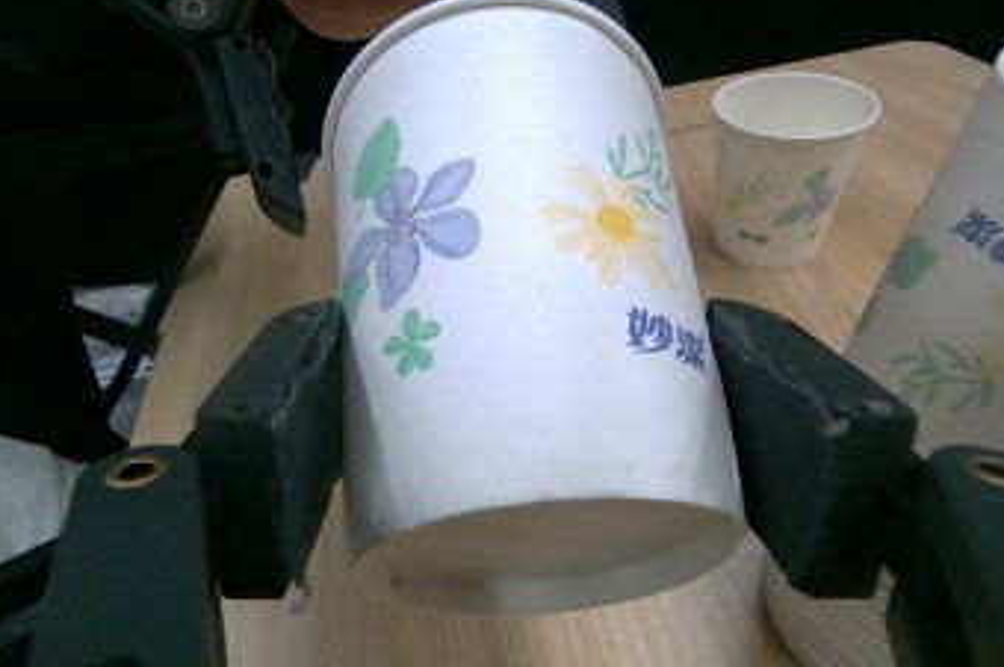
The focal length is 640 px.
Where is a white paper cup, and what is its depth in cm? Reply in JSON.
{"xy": [544, 497], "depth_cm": 6.5}
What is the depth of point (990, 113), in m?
0.10
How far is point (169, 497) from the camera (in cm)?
6.1
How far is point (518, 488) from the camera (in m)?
0.07
